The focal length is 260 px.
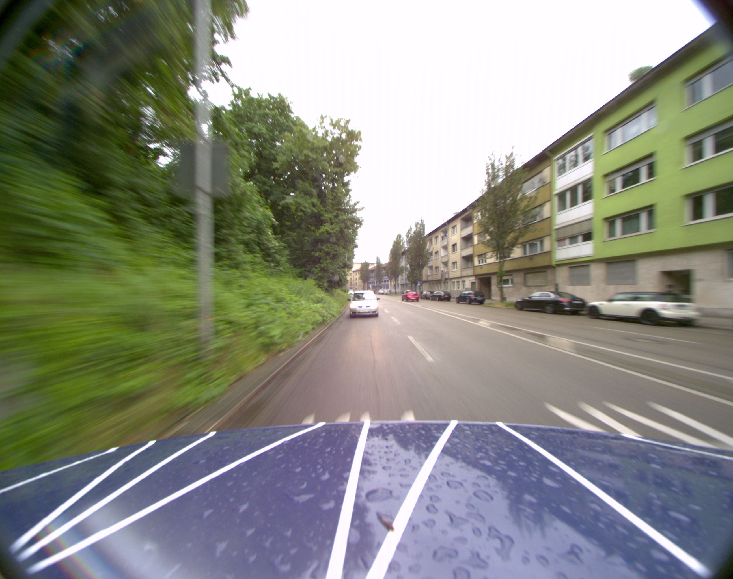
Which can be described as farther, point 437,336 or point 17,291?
point 437,336

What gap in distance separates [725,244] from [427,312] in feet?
45.0

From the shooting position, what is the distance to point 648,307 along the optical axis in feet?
35.4

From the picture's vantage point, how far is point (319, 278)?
22.4m

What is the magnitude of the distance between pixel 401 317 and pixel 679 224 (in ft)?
48.4

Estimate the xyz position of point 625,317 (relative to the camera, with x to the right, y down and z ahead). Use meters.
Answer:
(11.68, 1.16, 11.68)

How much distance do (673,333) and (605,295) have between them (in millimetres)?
8760

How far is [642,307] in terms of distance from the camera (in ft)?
36.2

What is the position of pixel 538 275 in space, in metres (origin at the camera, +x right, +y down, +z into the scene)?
(15.75, -1.52, 23.80)

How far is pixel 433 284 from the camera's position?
5323 cm

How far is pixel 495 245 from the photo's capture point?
73.7ft

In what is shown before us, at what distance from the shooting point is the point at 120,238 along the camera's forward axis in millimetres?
6394

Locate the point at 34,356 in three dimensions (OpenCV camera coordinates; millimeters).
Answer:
(-2678, 514, 2067)

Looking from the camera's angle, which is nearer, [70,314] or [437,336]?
[70,314]

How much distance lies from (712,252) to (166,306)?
21.0m

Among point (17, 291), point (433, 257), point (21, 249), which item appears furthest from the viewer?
point (433, 257)

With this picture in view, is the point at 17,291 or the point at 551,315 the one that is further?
the point at 551,315

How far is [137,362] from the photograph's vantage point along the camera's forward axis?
9.64 feet

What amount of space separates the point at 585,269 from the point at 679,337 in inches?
469

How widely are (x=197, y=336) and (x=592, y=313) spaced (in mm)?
17039

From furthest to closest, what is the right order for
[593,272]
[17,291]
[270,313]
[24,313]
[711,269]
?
1. [593,272]
2. [711,269]
3. [270,313]
4. [17,291]
5. [24,313]

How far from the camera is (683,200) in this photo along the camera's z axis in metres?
12.9

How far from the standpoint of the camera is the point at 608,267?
1714 centimetres
